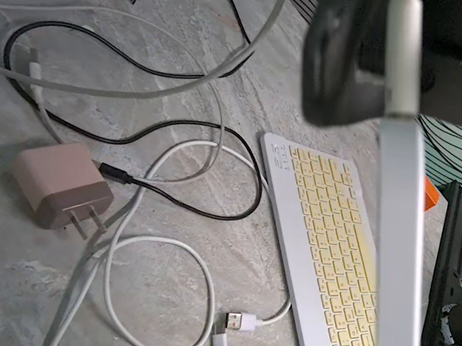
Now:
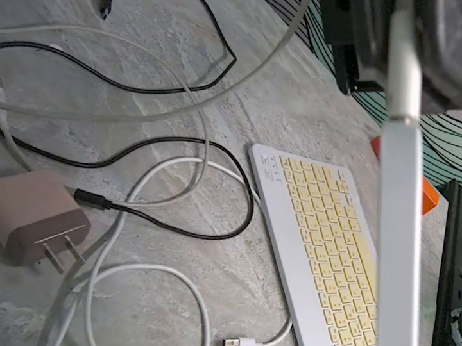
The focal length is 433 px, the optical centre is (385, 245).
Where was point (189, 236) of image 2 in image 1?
[201, 214]
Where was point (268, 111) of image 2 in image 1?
[281, 101]
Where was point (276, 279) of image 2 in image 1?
[279, 261]
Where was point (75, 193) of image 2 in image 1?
[100, 167]
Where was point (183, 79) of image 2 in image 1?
[203, 65]
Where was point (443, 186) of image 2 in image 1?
[444, 186]
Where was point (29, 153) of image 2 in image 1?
[60, 126]
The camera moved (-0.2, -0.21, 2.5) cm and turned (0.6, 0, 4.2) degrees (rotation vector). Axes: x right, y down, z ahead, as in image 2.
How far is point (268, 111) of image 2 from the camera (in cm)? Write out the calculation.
Same point in image 1: (281, 101)
Lens distortion: small, but non-square pixels can throw off triangulation
Depth ≈ 49.2 cm
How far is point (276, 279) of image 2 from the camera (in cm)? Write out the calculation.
Same point in image 1: (279, 261)
Lens distortion: small
Corrected for the turn = (279, 261) rotated by (-0.6, 0, -4.2) degrees = (281, 273)
Shift in y = 273 - 279 = -6 px, too small to triangulate
Depth ≈ 40.0 cm
